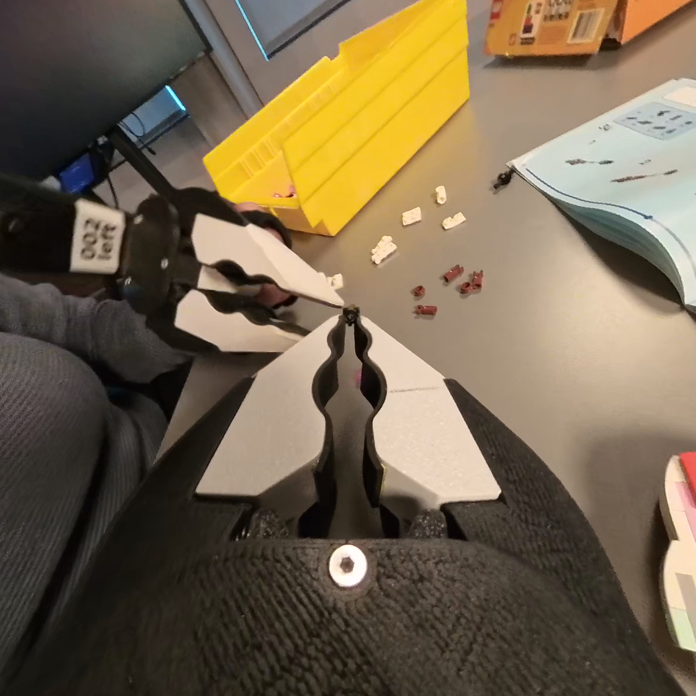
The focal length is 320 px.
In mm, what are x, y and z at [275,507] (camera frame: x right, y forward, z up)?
(-15, 66, -33)

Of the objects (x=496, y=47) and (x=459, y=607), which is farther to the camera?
(x=496, y=47)

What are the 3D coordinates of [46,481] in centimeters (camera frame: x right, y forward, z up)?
(-19.6, 20.8, -8.7)

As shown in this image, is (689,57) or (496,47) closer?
(689,57)

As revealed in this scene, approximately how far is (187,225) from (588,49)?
408mm

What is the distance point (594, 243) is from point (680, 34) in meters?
0.27

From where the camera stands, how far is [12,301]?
0.28 metres

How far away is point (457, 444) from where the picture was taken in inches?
2.94

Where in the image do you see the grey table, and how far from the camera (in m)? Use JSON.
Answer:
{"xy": [545, 377], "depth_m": 0.153}

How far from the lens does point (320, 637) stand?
0.141ft

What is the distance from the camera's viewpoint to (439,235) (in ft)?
0.85

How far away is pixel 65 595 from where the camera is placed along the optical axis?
218 millimetres

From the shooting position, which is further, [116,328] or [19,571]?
[116,328]

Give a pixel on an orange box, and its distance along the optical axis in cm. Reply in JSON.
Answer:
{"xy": [552, 15], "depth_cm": 32.6}

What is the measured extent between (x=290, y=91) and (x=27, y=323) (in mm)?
414

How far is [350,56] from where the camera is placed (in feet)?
1.48

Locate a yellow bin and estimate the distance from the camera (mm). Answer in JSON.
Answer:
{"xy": [361, 134], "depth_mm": 308}

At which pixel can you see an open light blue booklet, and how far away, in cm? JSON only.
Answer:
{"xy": [626, 182], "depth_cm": 19.0}

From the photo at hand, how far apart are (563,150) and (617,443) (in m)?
0.24

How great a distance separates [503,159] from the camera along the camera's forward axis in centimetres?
28.1

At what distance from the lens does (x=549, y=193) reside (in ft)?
0.74
